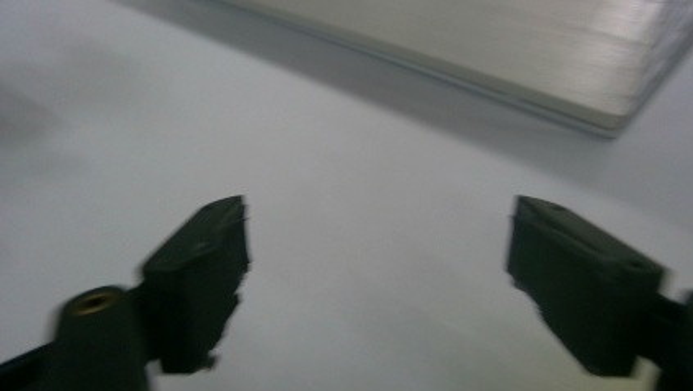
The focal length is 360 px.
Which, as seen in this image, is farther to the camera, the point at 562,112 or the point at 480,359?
the point at 562,112

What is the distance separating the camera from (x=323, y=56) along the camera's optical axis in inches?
10.16

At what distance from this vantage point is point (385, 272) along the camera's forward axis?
16.7 cm

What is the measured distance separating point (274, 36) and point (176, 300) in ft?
0.848

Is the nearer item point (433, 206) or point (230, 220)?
point (230, 220)

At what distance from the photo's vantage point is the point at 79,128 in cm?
24.4

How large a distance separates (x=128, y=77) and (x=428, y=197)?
9.55 inches

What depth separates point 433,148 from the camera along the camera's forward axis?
0.203 meters

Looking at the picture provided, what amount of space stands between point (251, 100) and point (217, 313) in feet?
0.637

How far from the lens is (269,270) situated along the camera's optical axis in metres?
0.174

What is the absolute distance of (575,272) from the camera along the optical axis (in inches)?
2.79

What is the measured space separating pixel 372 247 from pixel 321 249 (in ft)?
0.083

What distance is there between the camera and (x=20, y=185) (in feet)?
0.727

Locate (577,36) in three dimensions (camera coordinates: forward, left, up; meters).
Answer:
(0.223, -0.146, 0.100)

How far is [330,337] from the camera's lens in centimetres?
15.4

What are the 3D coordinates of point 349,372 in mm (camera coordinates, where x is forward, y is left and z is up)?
(146, -1, -73)

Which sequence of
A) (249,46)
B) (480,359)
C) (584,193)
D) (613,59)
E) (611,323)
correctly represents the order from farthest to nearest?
(249,46), (613,59), (584,193), (480,359), (611,323)

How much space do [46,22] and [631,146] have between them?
46.5 centimetres

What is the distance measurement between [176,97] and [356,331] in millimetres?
205

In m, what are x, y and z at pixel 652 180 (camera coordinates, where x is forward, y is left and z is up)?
(0.178, -0.154, 0.007)

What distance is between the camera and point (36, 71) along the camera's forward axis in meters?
0.283

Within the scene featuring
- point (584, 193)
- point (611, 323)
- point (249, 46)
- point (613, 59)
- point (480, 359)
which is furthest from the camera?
point (249, 46)
